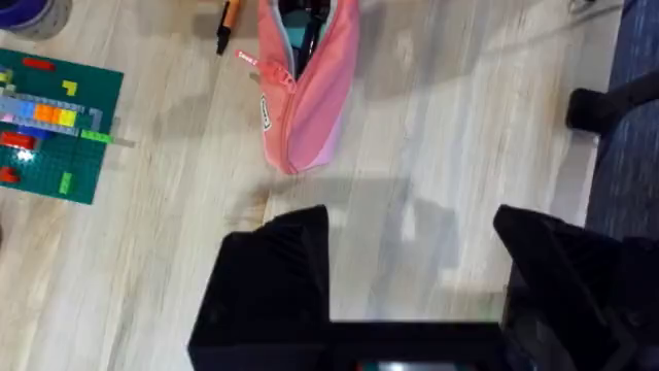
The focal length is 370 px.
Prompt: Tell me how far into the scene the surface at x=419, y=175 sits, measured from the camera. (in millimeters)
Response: about 432 millimeters

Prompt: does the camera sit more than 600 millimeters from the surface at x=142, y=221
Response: no

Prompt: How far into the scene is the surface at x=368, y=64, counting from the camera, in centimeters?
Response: about 44.1 centimeters

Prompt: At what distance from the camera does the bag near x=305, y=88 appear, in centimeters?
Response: about 35.0 centimeters

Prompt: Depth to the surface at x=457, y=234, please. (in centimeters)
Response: about 42.7 centimeters

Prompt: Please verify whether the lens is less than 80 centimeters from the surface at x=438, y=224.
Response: yes

